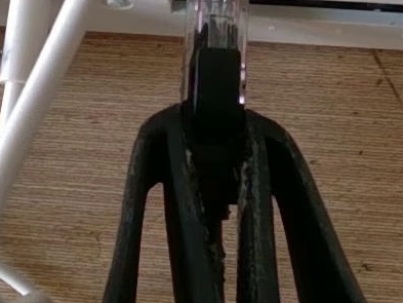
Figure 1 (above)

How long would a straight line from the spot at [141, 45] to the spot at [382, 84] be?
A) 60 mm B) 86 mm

A)

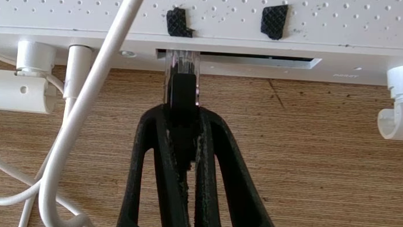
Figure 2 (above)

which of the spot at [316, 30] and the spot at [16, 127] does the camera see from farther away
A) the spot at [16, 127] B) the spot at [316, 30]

A)

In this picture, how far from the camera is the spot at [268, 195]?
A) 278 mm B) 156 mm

B)

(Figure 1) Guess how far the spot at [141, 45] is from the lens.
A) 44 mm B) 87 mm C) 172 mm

C)

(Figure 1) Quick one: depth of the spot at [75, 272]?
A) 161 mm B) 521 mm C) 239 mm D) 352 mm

A)

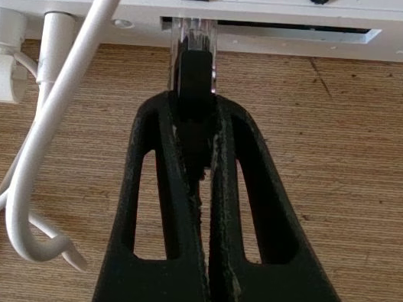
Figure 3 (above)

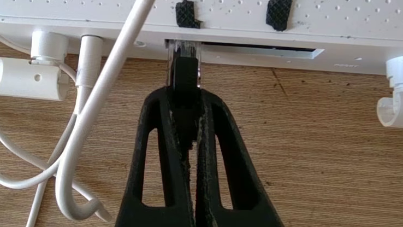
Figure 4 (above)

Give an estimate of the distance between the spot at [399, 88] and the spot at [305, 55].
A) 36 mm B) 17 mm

A)

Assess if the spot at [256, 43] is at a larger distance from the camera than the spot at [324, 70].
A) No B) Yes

A)

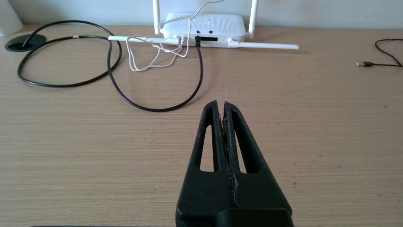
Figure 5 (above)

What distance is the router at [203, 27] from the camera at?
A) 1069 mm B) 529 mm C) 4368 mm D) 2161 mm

B)

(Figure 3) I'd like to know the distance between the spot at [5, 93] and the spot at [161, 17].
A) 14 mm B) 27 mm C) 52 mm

C)

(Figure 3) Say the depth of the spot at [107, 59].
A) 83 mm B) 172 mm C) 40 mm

B)

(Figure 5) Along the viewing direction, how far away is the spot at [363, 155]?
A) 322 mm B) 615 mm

A)

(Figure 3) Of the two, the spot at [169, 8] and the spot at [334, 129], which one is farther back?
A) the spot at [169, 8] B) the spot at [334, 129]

B)

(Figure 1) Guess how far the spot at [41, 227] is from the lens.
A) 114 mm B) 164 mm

B)

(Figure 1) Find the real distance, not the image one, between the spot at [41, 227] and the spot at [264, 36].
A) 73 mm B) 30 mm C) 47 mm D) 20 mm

A)

